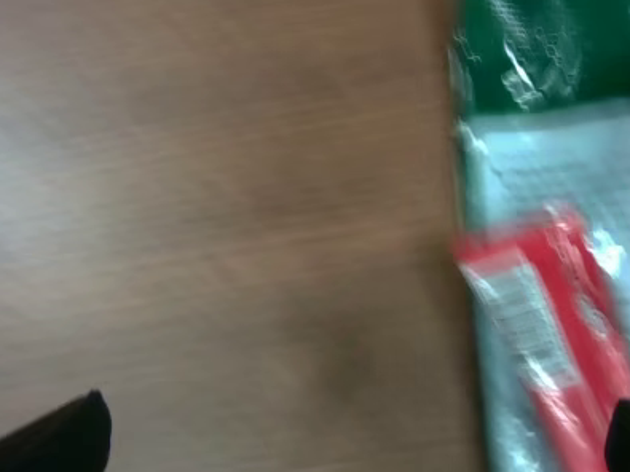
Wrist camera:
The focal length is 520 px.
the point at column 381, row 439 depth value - 6.1in
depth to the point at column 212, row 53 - 5.8in
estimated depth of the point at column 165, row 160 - 5.9in
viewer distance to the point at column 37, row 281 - 6.1in
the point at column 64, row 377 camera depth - 6.2in
